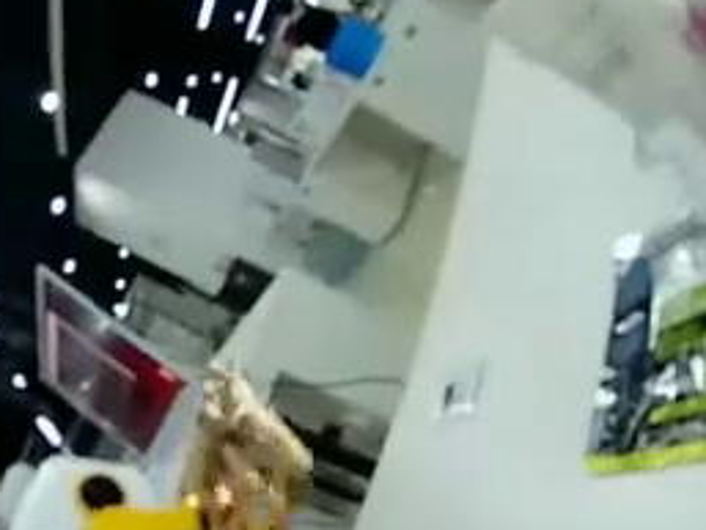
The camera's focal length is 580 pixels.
The distance from the camera to the point at (x=331, y=339) is 2161 mm.
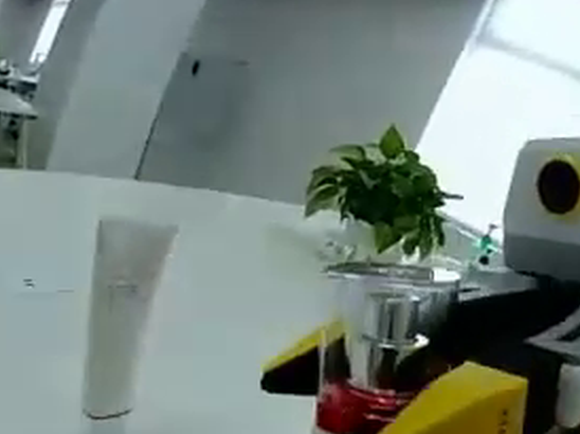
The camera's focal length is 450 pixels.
The distance from the camera to the point at (x=388, y=229) is 1046 mm.
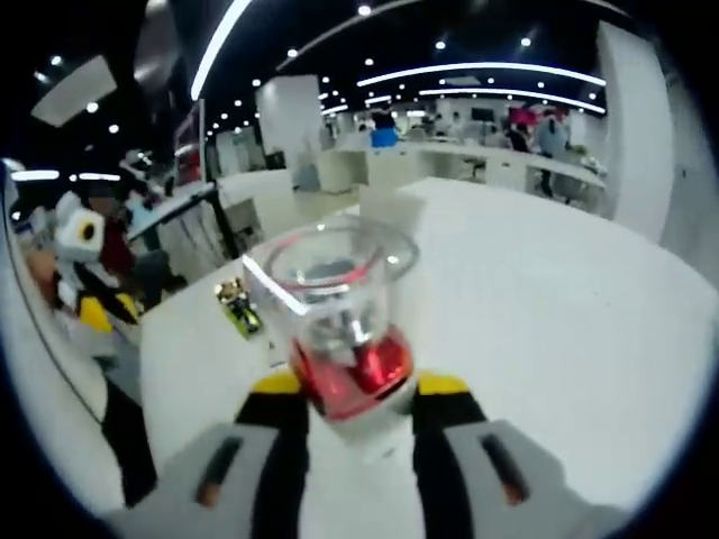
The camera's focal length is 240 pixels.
The distance from the camera to the point at (x=258, y=390) is 80 mm.
